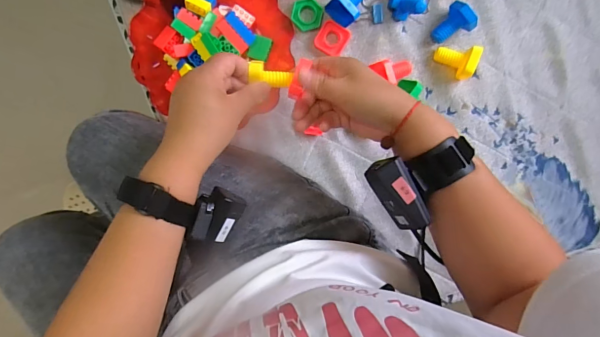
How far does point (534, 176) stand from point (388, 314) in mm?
492

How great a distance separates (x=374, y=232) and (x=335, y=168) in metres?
0.121

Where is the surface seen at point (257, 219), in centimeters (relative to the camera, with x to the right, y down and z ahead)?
(-4.6, 5.4, 38.5)

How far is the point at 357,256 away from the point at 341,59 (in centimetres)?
20.2

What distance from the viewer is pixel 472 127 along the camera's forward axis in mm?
545

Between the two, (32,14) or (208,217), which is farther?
(32,14)

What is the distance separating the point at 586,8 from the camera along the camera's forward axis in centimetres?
52.1

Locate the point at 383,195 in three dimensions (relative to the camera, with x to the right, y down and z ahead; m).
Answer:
(0.077, 0.024, 0.336)

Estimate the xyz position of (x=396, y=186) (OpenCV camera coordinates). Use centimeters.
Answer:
(8.7, 1.6, 32.6)

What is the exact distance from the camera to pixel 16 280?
1.464 ft

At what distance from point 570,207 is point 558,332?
45.0 cm

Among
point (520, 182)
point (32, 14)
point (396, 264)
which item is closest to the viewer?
point (396, 264)

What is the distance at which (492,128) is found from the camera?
0.549 meters

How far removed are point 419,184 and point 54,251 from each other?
0.463 m

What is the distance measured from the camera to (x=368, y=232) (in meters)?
0.434

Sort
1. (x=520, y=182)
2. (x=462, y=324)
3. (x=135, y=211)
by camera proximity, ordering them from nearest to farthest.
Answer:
(x=462, y=324) < (x=135, y=211) < (x=520, y=182)

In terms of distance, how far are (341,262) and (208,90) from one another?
8.18 inches

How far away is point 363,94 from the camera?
0.337m

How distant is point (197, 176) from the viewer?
1.017ft

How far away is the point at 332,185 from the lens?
0.537 metres

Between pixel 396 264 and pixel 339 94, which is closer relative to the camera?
pixel 339 94

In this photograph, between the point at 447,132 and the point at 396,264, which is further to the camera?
the point at 396,264

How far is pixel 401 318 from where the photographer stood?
0.187m
